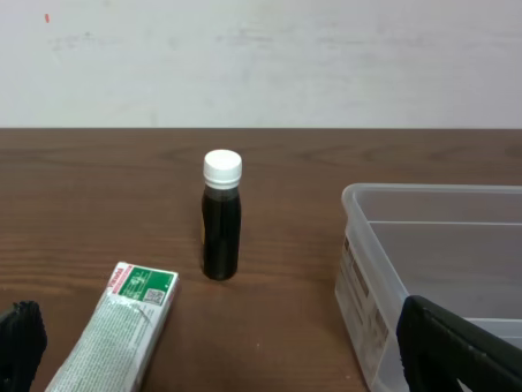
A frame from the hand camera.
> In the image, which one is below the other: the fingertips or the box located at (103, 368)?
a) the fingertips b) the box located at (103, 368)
b) the box located at (103, 368)
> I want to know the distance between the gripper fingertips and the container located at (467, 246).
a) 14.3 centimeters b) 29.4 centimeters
b) 29.4 centimeters
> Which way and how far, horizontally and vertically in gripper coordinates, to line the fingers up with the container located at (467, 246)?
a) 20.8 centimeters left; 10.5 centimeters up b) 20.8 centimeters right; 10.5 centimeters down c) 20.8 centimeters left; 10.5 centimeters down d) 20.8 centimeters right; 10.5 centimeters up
b) 20.8 centimeters right; 10.5 centimeters down
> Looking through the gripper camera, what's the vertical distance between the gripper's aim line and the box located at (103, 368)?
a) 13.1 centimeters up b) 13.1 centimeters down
b) 13.1 centimeters down
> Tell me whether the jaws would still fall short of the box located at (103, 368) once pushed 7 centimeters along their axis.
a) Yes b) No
a) Yes
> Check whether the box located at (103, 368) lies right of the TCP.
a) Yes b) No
b) No
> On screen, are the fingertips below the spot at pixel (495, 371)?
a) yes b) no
b) no
